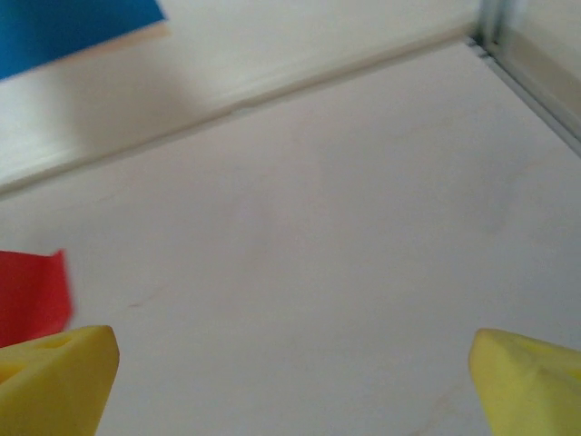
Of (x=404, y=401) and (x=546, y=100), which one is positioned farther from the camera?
(x=546, y=100)

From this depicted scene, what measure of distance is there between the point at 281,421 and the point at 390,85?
38.7 cm

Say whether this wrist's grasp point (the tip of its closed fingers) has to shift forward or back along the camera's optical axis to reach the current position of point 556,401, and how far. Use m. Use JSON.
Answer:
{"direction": "back", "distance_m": 0.028}

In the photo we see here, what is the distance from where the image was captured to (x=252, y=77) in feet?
1.542

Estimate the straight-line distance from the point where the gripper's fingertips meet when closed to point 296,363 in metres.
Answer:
0.208

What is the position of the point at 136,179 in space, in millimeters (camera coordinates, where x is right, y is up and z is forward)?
(-196, 50, 458)

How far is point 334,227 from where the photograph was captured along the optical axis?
0.348 m

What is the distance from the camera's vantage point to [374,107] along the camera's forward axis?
42.8 centimetres

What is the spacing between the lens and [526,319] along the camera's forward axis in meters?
0.263

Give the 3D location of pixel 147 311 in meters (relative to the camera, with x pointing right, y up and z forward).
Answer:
(-0.137, -0.090, 0.345)

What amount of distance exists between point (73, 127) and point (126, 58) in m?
0.132

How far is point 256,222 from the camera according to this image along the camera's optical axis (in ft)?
1.224

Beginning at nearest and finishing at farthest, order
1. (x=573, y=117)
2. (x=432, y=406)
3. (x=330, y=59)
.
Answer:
(x=432, y=406) → (x=573, y=117) → (x=330, y=59)

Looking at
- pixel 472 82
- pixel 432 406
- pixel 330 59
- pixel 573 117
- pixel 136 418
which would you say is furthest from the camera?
pixel 330 59

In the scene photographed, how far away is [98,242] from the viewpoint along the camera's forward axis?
41.3 centimetres

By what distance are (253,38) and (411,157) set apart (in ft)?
0.781

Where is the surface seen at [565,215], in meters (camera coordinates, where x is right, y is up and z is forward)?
(0.234, 0.002, 0.299)

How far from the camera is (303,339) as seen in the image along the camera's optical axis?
11.57 inches

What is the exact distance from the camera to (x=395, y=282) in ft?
0.994

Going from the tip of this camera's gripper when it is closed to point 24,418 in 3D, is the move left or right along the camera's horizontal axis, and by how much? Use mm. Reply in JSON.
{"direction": "left", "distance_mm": 49}

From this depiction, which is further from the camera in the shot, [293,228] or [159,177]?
[159,177]

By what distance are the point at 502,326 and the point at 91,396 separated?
27.7 cm

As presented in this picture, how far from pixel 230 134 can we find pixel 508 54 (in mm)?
352

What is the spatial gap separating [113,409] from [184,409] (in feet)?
0.216

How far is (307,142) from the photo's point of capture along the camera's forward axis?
1.386 feet

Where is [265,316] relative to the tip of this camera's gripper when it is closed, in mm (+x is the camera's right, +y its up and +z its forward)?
(-22, -53, 219)

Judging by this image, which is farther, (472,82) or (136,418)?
(472,82)
